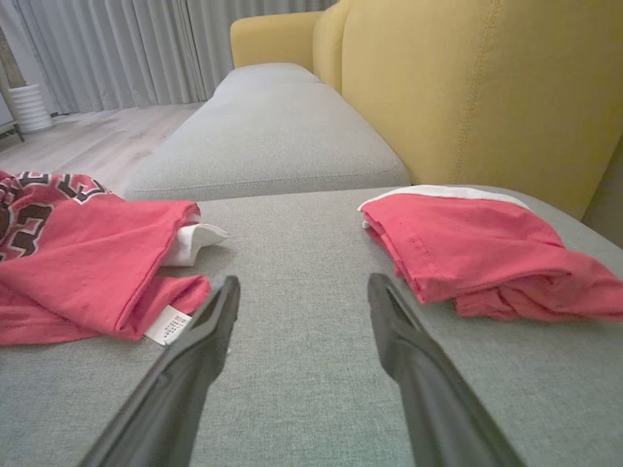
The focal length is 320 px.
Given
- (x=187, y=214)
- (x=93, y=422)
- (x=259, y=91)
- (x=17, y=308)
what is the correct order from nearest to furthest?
(x=93, y=422) < (x=17, y=308) < (x=187, y=214) < (x=259, y=91)

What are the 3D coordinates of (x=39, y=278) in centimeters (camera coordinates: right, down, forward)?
(-19.3, 3.1, 21.3)

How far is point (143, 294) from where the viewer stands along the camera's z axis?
0.217 meters

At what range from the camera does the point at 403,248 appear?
8.84 inches

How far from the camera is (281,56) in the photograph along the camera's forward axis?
2578 mm

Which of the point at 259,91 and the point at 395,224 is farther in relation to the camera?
the point at 259,91

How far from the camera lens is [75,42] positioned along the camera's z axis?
3096 mm

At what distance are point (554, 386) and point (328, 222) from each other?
227 millimetres

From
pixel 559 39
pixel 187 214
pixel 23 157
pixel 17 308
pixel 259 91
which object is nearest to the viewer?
pixel 17 308

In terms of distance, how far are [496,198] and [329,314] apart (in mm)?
202

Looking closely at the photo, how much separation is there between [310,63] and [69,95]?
104.48 inches

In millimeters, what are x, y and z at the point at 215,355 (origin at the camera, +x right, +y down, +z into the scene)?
(-25, 32, 81)

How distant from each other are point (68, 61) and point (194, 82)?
1.253 metres

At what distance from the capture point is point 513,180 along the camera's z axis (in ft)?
1.844

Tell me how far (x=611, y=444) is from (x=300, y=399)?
0.160 metres

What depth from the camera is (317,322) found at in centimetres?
21.8

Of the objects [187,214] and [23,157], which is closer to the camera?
[187,214]

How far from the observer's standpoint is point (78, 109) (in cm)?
338.9

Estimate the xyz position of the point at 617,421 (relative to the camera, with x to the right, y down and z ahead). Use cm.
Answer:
(16.3, 9.9, 15.9)

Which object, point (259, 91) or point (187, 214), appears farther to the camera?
point (259, 91)

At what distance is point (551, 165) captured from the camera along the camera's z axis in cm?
55.2

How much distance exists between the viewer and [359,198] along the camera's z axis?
412 millimetres

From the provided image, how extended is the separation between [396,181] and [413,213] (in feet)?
1.232
